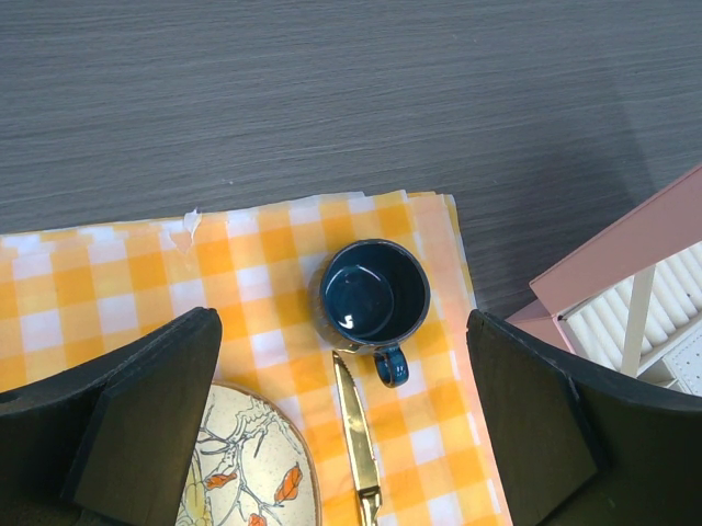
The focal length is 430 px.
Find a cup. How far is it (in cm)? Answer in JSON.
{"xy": [369, 290], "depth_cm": 34.8}
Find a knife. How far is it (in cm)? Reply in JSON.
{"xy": [364, 466], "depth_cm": 32.1}
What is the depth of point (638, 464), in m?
0.063
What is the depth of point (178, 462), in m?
0.113
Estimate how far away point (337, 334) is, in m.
0.287
